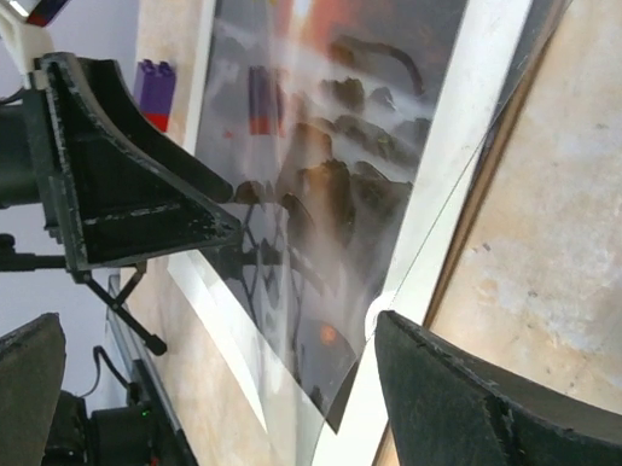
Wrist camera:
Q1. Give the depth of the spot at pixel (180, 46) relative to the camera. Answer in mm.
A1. Estimated at 463mm.

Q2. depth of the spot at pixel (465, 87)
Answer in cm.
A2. Close to 18.9cm.

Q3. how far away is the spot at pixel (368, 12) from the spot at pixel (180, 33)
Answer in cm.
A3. approx 28.3cm

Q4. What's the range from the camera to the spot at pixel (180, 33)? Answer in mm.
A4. It's about 464mm away.

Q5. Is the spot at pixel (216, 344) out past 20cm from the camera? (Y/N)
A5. Y

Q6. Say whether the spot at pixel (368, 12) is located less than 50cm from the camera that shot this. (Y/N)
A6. Y

